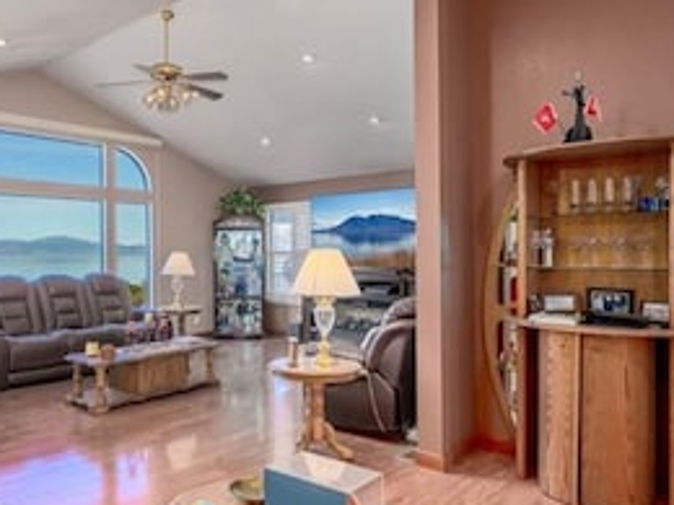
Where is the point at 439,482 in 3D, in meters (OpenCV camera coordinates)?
(0.54, 1.31, 3.66)

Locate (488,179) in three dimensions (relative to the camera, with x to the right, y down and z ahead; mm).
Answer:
(953, -477, 4365)

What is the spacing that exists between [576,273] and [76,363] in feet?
13.0

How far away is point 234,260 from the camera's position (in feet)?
32.5

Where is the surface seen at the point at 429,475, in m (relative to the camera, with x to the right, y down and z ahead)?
(0.50, 1.31, 3.78)

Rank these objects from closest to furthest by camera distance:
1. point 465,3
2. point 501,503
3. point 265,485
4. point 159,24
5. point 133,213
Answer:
point 265,485 → point 501,503 → point 465,3 → point 159,24 → point 133,213

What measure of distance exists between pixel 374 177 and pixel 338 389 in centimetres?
498

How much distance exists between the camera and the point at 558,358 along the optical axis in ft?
11.6

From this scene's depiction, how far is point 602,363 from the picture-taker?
3.42 m

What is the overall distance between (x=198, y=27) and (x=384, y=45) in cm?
184

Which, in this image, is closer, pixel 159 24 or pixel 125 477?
pixel 125 477

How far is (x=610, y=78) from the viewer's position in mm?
3990

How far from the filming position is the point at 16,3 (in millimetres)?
3958

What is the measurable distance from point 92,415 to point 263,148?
16.3 ft

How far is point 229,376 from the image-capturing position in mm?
6652

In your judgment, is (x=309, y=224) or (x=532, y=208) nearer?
(x=532, y=208)

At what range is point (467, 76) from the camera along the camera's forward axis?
436cm

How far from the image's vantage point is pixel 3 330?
5.95m

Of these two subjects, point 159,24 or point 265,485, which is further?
point 159,24

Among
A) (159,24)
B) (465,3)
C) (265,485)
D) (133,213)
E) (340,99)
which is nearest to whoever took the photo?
(265,485)

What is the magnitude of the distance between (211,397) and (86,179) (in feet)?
13.5

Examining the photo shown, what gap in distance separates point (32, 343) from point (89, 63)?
3.48 m

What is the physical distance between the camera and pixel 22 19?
171 inches
